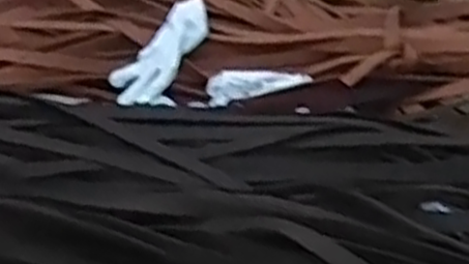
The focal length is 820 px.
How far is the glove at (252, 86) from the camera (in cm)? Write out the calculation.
Opposite edges: (208, 105), (311, 77)
True size: about 11.4 cm
Size in pixels = sqrt((311 - 208)^2 + (105 - 77)^2) = 107 px
Depth = focal length * true size / size in pixels = 820 * 11.4 / 107 = 87.4 cm
